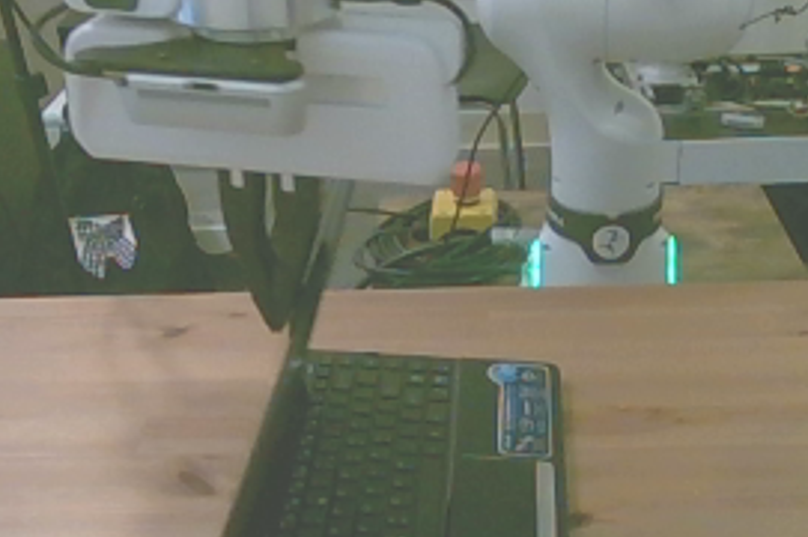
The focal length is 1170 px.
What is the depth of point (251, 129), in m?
0.581
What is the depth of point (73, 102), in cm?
59.2
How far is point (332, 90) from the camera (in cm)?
56.4
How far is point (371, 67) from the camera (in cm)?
55.1
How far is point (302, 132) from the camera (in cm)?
57.6
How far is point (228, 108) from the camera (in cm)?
57.8
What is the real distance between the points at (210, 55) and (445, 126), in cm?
11.7
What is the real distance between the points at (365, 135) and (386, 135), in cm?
1.1
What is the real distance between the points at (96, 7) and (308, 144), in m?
0.116
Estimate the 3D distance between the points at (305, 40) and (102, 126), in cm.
12.3
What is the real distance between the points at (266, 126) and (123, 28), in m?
0.081
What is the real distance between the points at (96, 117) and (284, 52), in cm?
11.3
